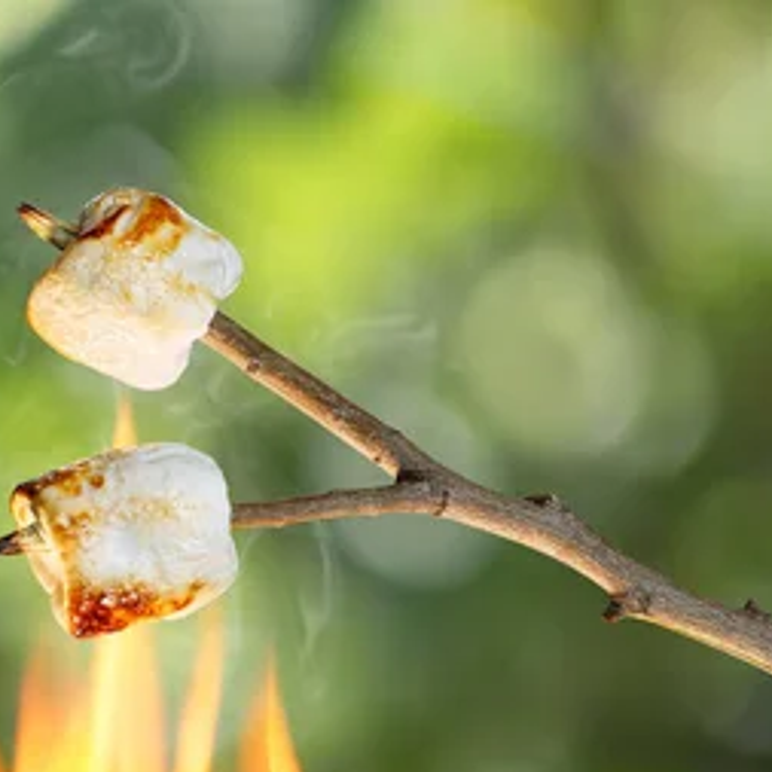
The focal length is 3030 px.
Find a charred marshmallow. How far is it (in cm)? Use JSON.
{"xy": [129, 535], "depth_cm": 43.2}
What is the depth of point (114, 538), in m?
0.43
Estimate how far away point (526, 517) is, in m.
0.47
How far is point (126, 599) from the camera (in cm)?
43.2
